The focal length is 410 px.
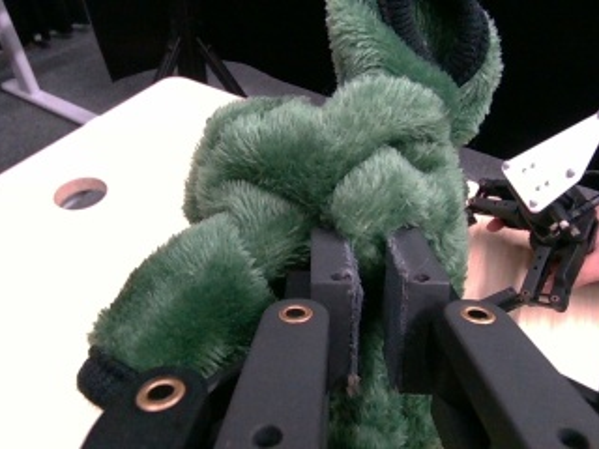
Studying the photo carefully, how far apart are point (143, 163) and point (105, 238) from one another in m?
0.111

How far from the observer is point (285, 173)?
92 mm

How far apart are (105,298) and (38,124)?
1532 millimetres

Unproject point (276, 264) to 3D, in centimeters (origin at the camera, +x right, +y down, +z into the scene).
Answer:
(-0.5, 0.9, 9.3)

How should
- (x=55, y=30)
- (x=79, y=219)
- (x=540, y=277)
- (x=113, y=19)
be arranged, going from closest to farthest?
(x=540, y=277) → (x=79, y=219) → (x=113, y=19) → (x=55, y=30)

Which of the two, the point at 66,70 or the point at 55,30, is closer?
the point at 66,70

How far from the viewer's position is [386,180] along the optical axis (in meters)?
0.089

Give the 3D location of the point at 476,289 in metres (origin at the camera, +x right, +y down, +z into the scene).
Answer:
(0.170, 0.062, 0.380)

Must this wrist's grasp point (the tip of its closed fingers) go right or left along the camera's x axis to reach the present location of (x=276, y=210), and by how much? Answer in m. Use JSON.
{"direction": "left", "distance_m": 0.022}

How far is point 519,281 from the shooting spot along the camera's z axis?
0.392 m

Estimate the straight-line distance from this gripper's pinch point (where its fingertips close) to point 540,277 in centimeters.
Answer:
28.0

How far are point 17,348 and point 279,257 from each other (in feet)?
1.016

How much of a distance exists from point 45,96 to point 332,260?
1.921 metres

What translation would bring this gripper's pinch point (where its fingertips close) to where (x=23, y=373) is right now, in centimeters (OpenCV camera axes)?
(-21.2, 9.8, 18.6)

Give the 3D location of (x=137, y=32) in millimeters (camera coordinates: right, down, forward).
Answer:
(-572, -682, 1475)

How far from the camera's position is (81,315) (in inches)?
13.12

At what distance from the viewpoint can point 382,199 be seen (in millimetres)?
89

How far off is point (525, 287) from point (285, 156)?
0.309 metres

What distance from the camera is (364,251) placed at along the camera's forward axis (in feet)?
0.302

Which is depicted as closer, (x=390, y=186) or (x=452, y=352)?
(x=452, y=352)

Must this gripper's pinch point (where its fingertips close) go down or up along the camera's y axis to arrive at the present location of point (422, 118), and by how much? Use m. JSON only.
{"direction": "up", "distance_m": 0.032}

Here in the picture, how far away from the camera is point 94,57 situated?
6.389ft

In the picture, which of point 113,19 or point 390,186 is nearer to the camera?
point 390,186

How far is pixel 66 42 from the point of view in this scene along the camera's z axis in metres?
2.022

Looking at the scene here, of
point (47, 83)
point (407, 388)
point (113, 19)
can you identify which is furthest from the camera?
point (47, 83)

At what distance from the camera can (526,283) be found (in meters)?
0.325
